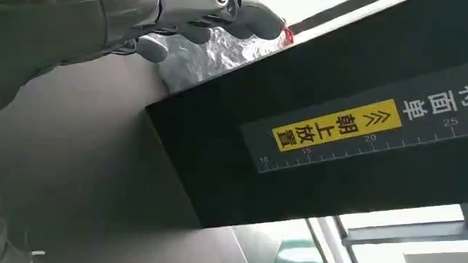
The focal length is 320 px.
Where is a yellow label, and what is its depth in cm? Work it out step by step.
Location: (366, 120)
Opposite edges: (277, 142), (397, 112)
Size in the image = √((397 - 277)² + (142 - 112)²) = 124 px
Actual size ≈ 8.4 cm
Depth = focal length × actual size / size in the image = 320 × 8.4 / 124 = 21.7 cm
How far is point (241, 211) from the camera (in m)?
0.289
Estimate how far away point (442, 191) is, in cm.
20.6
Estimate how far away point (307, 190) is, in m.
0.252
